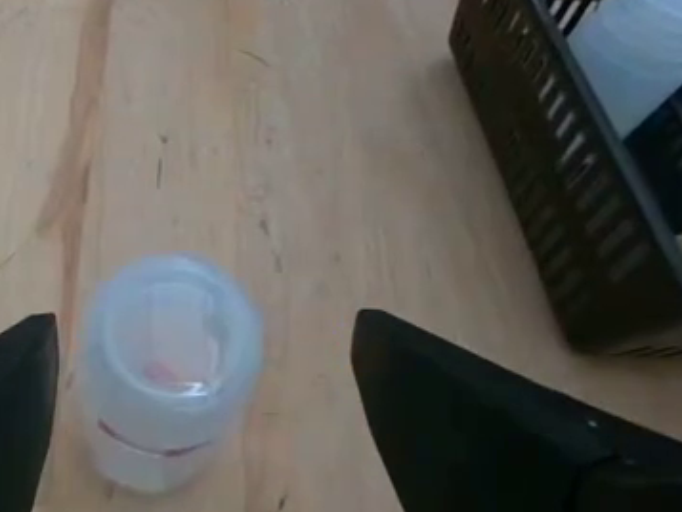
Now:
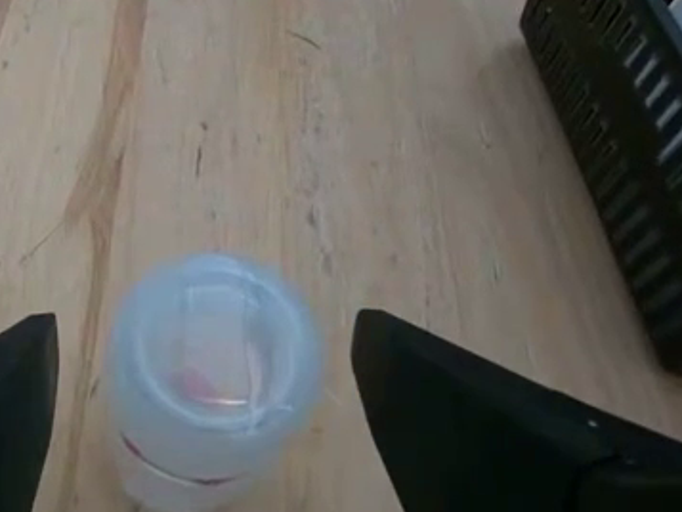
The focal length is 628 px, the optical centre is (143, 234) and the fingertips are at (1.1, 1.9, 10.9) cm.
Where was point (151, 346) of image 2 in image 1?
[121, 340]
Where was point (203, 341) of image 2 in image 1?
[168, 334]
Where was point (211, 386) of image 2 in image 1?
[175, 372]
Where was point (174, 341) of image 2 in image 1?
[142, 334]
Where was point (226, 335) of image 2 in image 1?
[188, 328]
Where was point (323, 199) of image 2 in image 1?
[274, 205]
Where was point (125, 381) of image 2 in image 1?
[98, 371]
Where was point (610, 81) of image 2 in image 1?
[521, 95]
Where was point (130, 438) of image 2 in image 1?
[105, 420]
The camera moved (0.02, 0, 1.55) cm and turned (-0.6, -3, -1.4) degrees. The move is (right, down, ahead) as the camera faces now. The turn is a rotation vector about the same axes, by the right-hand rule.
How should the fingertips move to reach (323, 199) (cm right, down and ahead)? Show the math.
In image 1: (274, 205)
Lens distortion: small
With the camera's turn undone = (274, 205) rotated by (0.6, 3, 1.4) degrees = (310, 202)
Parallax in x = 310 - 323 = -13 px
Pixels from centre = 310 - 143 = 167 px
Depth = (focal length * move right - pixels from centre * move ahead) / parallax = (628 * 0.02 - 167 * 1.55) / (-13) = (12.56 - 258.85) / (-13) = -246.29 / (-13) = 18.9 cm
Right of the camera = (x - centre x) * depth / focal length = (323 - 143) * 18.9 / 628 = 5.4 cm
Down from the camera = (y - centre y) * depth / focal length = (199 - 234) * 18.9 / 628 = -1.1 cm
From the fingertips = (right, down, depth) - fingertips = (5.4, -1.1, 18.9) - (1.1, 1.9, 10.9) = (4.3, -3.0, 8.0) cm
Between the fingers? no
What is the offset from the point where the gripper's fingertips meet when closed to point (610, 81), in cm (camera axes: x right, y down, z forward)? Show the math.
In image 1: (521, 95)
Lens distortion: small
With the camera's turn undone = (521, 95) rotated by (0.6, 3, 1.4) degrees = (572, 93)
Parallax in x = 572 - 610 = -38 px
Pixels from centre = 572 - 143 = 429 px
Depth = (focal length * move right - pixels from centre * move ahead) / parallax = (628 * 0.02 - 429 * 1.55) / (-38) = (12.56 - 664.95) / (-38) = -652.39 / (-38) = 17.2 cm
Right of the camera ≈ 12.9 cm
Down from the camera ≈ -4.3 cm
From the fingertips = (right, down, depth) - fingertips = (12.9, -4.3, 17.2) - (1.1, 1.9, 10.9) = (11.8, -6.2, 6.3) cm
Between the fingers? no
